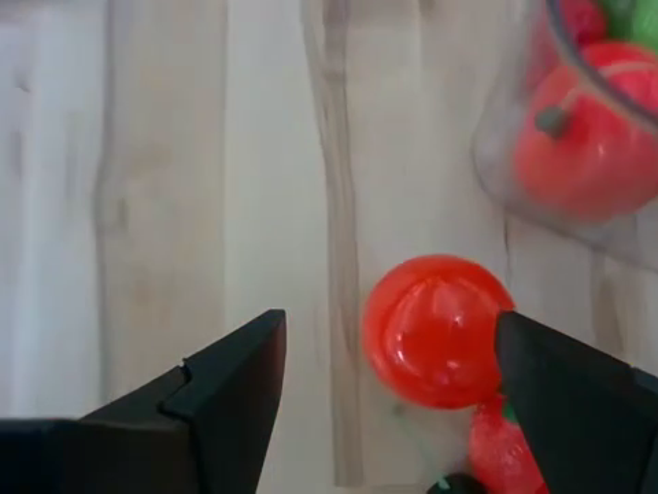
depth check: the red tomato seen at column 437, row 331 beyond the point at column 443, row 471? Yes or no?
no
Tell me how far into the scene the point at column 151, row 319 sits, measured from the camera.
approximately 18.9 centimeters
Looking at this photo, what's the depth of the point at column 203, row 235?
approximately 19.4 centimeters
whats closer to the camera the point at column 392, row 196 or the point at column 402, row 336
the point at column 402, row 336
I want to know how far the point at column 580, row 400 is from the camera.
approximately 7.1 centimeters
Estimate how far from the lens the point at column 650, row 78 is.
approximately 13.2 centimeters
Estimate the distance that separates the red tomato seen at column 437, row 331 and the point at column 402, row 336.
approximately 1.2 centimeters
